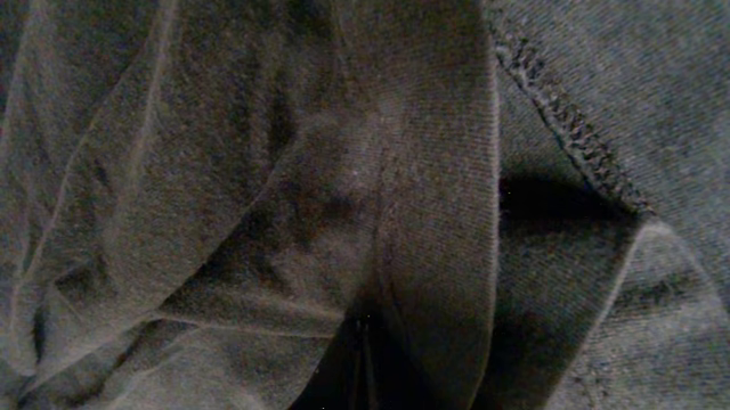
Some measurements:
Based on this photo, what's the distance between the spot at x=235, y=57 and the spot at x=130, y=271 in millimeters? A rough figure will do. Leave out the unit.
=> 67
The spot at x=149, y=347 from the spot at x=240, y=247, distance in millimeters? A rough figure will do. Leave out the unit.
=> 52
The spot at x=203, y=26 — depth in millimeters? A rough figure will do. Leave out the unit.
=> 78
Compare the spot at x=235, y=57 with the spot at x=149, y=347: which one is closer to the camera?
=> spot at x=235, y=57
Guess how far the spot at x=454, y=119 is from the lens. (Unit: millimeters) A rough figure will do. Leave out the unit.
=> 64
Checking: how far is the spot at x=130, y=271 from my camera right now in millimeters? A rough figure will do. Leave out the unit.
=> 102
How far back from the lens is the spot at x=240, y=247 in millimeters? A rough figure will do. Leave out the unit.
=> 92
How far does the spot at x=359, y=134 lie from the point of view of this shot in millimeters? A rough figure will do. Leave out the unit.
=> 77
